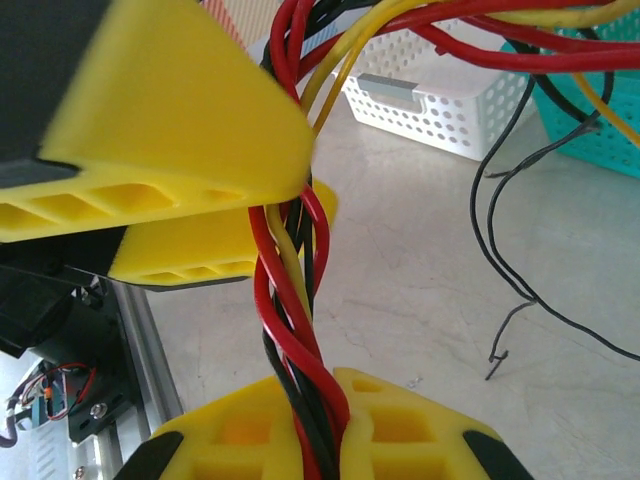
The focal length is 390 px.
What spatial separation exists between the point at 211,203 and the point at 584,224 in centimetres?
33.2

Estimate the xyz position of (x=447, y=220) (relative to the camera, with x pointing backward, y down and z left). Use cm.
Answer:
(-35.7, -1.9, -12.0)

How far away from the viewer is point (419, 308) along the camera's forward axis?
313 mm

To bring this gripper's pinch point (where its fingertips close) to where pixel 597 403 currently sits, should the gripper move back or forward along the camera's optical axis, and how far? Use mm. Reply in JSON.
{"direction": "forward", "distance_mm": 137}

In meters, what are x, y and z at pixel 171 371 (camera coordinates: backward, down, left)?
(-0.368, 0.122, 0.135)

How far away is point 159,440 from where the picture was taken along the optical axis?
6.2 cm

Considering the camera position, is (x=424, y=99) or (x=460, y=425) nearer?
(x=460, y=425)

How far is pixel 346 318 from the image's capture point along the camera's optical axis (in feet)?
1.092

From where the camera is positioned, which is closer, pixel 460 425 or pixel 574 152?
pixel 460 425

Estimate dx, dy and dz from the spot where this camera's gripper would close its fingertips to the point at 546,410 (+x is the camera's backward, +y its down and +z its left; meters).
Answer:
(-0.144, 0.068, -0.139)

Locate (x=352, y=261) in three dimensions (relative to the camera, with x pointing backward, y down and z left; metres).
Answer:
(-0.370, 0.019, -0.035)

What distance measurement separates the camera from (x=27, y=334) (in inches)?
12.99

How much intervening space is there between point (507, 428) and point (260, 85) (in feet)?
0.845

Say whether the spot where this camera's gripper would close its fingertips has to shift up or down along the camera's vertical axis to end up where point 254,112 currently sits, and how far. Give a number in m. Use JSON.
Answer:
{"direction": "up", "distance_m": 0.056}

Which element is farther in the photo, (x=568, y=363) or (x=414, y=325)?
(x=414, y=325)

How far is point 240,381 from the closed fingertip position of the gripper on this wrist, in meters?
0.262

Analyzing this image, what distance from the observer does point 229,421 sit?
7.0 centimetres

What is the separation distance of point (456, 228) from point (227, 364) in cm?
23.7

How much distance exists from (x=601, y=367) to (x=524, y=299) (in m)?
0.062

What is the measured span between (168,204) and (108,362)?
399mm

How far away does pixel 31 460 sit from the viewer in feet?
1.193

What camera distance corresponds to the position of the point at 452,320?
29.6 centimetres

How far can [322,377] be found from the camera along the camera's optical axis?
0.065 m

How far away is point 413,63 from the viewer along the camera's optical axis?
1.734ft

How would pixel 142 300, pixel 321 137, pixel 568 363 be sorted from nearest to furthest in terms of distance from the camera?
1. pixel 568 363
2. pixel 142 300
3. pixel 321 137

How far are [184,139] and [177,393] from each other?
0.347m

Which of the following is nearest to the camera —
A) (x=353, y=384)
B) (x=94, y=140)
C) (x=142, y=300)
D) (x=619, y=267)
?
(x=94, y=140)
